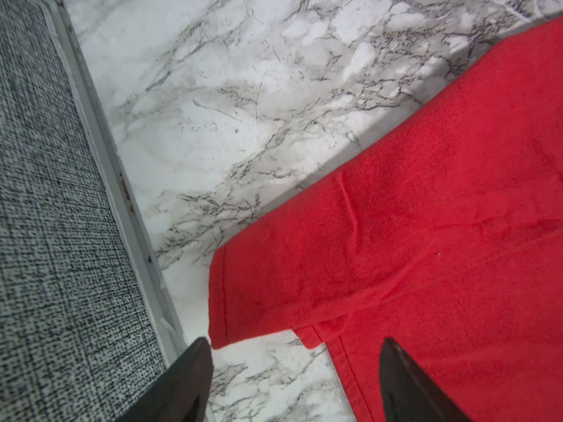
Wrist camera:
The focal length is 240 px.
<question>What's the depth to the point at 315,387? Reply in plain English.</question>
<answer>Around 7.5in.</answer>
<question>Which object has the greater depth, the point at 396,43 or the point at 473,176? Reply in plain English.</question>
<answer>It would be the point at 396,43.</answer>
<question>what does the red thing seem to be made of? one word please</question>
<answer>fabric</answer>
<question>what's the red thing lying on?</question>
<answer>a white marble-look surface</answer>
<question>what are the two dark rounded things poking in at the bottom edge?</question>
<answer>they look like the fingers of the gripper.</answer>
